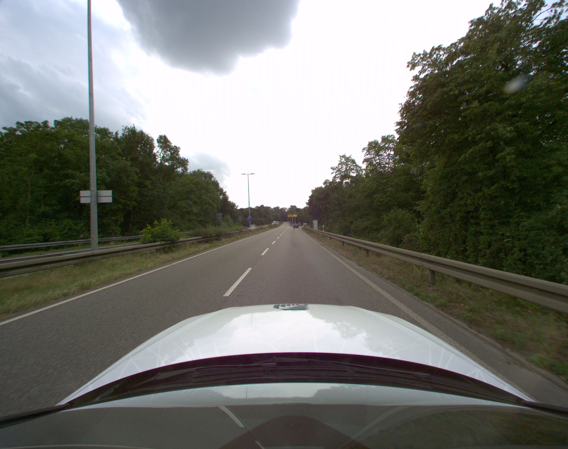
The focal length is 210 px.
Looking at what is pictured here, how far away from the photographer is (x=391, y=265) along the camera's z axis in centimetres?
643

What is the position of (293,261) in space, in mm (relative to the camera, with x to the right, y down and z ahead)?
(210, 1497, 8408)

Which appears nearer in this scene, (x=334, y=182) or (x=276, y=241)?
(x=276, y=241)

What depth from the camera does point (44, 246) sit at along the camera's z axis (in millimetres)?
16722

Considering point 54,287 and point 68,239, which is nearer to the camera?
point 54,287

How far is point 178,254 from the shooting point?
9.95 meters

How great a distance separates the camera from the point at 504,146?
22.3 ft

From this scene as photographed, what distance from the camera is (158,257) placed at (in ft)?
29.6

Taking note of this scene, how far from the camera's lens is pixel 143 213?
34.2m

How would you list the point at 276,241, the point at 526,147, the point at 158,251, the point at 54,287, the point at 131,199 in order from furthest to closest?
1. the point at 131,199
2. the point at 276,241
3. the point at 158,251
4. the point at 526,147
5. the point at 54,287

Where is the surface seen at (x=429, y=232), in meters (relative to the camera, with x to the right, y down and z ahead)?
(7.36, 0.50, 11.08)

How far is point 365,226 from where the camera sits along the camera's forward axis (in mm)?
20722

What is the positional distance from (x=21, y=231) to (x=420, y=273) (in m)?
30.6

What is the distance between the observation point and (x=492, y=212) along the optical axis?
735 cm

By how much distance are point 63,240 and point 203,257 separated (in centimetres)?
2100

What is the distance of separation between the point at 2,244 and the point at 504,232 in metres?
30.8

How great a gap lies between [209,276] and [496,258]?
911 cm

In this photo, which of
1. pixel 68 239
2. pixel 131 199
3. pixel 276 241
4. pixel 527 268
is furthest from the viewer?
pixel 131 199

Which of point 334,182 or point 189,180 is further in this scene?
point 189,180

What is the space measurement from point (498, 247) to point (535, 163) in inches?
107

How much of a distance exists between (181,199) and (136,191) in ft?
94.6

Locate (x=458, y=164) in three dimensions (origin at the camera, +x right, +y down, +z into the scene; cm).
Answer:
(650, -221, 809)

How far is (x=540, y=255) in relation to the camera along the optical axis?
4928 millimetres
